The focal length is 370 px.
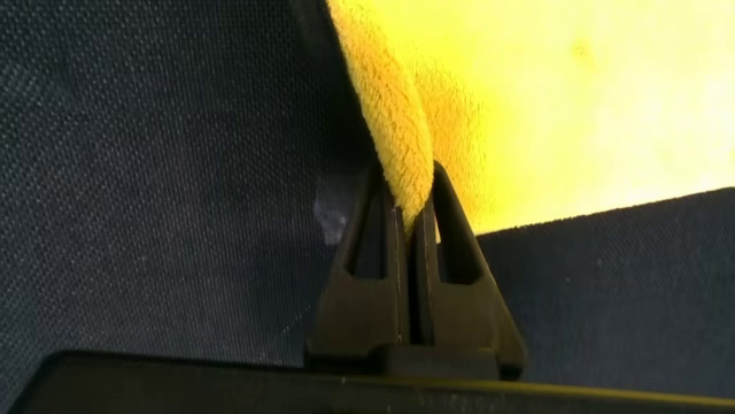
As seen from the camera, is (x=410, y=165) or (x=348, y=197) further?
(x=348, y=197)

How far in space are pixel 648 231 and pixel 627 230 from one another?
1.3 centimetres

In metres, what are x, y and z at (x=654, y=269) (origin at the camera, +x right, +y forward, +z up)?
(0.141, 0.176, -0.031)

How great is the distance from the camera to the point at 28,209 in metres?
0.103

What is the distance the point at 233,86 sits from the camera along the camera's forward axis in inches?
4.25

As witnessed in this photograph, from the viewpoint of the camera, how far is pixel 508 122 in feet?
0.422

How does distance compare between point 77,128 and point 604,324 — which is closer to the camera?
point 77,128

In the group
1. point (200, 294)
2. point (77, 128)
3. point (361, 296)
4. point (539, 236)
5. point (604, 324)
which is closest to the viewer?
point (361, 296)

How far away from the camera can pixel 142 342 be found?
0.121 m

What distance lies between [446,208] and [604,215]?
0.312ft

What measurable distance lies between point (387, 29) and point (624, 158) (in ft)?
0.346

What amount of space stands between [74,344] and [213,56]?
0.328 feet

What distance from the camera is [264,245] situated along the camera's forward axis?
0.404 feet

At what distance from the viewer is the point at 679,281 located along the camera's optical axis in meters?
0.182

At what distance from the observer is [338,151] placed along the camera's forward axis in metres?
0.122

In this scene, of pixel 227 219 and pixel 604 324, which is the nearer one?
pixel 227 219

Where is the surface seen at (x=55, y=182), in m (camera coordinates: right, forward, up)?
(-0.085, 0.102, 0.006)

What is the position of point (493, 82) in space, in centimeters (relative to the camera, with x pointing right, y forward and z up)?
(4.4, 12.3, 4.1)

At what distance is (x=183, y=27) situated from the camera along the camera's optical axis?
0.100 m

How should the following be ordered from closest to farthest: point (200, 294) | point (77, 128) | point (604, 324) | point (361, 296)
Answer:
point (361, 296)
point (77, 128)
point (200, 294)
point (604, 324)

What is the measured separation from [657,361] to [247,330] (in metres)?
0.211

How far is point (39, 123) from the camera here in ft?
0.320

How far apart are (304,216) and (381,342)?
6.0 cm
